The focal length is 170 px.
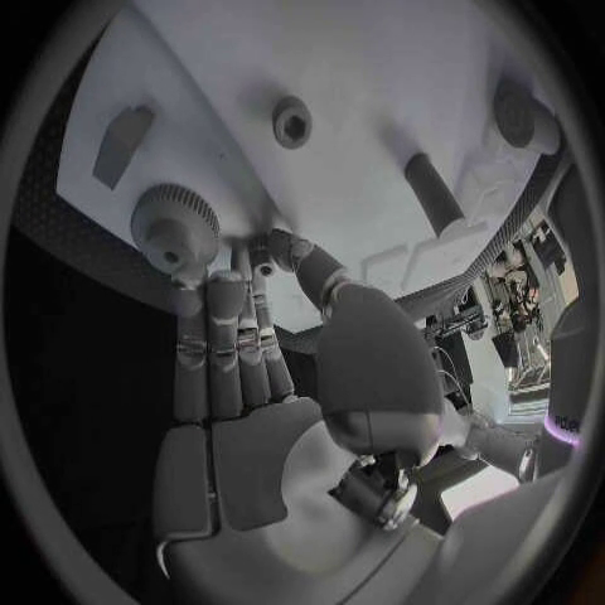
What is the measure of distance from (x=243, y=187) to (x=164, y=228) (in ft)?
0.163

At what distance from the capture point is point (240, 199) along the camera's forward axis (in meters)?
0.092

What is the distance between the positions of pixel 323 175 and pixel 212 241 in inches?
2.91

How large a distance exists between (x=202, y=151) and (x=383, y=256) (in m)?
0.170

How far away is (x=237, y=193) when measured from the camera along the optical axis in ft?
0.290

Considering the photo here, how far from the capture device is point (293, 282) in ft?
0.616

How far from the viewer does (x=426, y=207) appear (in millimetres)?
62

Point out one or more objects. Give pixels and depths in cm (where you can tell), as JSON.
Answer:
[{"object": "wedge", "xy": [121, 138]}, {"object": "round nut", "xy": [291, 122], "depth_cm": 4.5}, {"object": "rod", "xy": [434, 192], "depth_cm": 5.6}, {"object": "toothed gear", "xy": [174, 227], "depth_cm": 7.8}]

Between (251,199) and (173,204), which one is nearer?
(173,204)

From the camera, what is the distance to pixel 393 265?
175 millimetres

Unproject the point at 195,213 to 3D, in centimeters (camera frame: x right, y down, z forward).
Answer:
(-5.6, -4.0, 8.0)

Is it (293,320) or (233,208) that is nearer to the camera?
(233,208)

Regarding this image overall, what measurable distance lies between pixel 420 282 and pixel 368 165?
245 millimetres

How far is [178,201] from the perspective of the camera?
2.82 inches

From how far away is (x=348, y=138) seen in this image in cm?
6.2

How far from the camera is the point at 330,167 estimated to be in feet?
0.244

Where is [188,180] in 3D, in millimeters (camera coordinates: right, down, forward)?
(-60, -53, 73)
